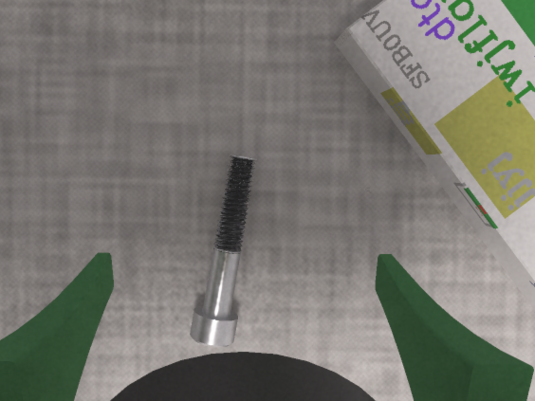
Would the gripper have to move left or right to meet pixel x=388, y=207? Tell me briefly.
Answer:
Hmm, right.
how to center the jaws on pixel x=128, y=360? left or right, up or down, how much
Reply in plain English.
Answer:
50 mm to the left and 72 mm down in the end effector's frame.
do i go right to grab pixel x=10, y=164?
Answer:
No
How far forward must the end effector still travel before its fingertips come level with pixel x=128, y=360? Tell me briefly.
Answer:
Around 45 mm forward.
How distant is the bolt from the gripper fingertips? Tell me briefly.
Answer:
roughly 52 mm
